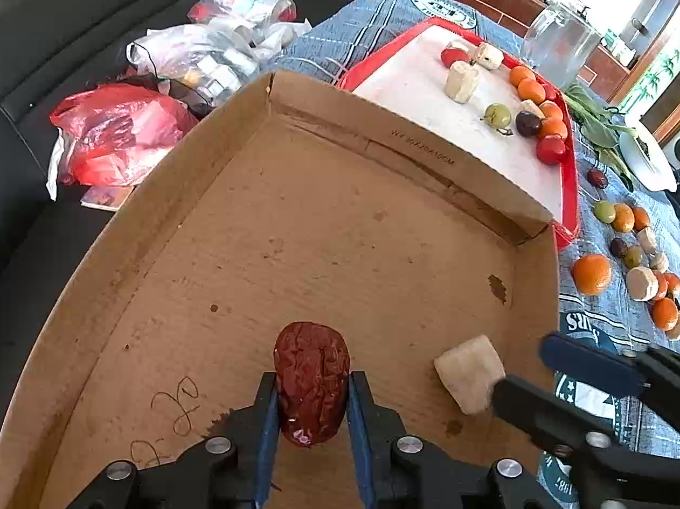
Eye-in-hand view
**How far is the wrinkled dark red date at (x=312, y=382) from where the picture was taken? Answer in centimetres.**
Looks like 10.5 cm.

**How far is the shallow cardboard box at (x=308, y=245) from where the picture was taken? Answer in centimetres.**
Looks like 16.4 cm.

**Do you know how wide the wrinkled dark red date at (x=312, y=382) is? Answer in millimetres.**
The wrinkled dark red date at (x=312, y=382): about 25 mm.

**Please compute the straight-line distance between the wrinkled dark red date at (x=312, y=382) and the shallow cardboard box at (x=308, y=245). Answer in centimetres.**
Just about 8.0 cm.

